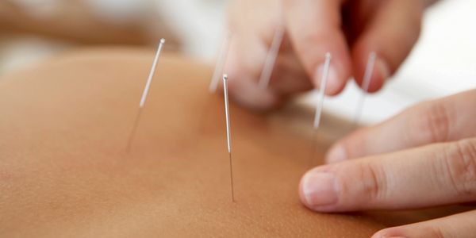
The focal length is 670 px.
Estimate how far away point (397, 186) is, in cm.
24.6
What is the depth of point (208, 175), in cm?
26.3
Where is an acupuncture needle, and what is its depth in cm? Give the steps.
Pixel: (228, 130)
Opposite edges: (224, 74), (234, 200)
Size in pixels = √((234 - 224)² + (200 - 74)²) = 126 px
True size ≈ 4.6 cm
Distance = focal length · true size / size in pixels = 670 · 4.6 / 126 = 24.5 cm
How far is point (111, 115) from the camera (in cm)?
29.3
